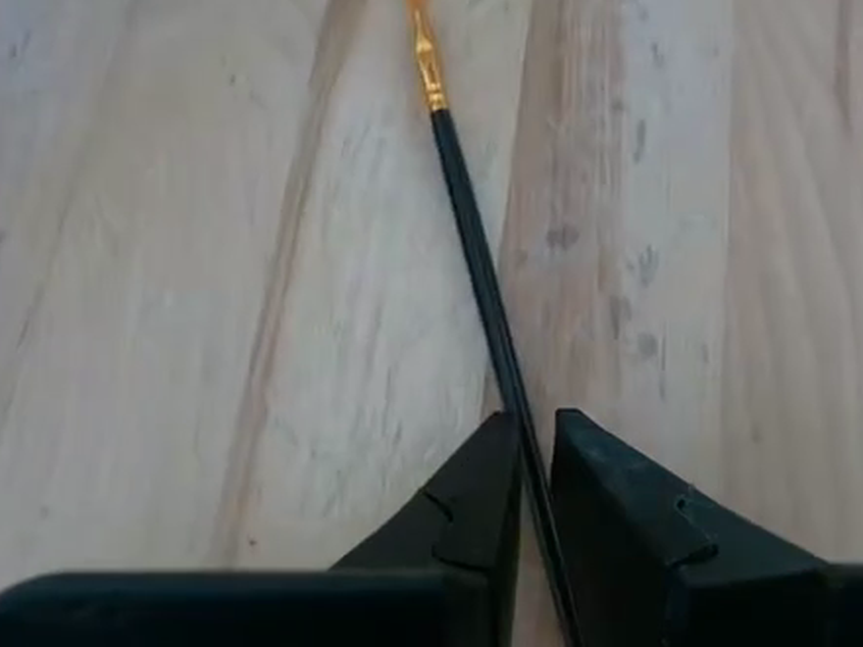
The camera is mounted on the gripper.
What's the remaining forward stroke to the brush located at column 479, row 273, in centimetres? Just the number. -> 2.5
In the wrist camera image, what side-to-side and up-down translation aligns the tool tip with the brush located at column 479, row 273, in centimetres? -> left by 0.9, then up by 2.1
